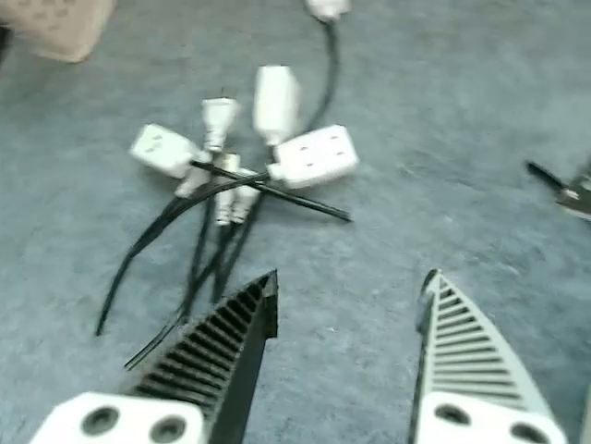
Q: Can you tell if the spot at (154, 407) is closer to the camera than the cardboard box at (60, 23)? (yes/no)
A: Yes
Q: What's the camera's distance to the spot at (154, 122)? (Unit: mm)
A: 350 millimetres
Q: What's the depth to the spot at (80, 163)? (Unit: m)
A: 0.362 metres
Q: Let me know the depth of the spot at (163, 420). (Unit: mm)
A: 74 millimetres
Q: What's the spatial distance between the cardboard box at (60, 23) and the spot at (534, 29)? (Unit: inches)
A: 15.0 inches
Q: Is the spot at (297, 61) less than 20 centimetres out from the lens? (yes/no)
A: No
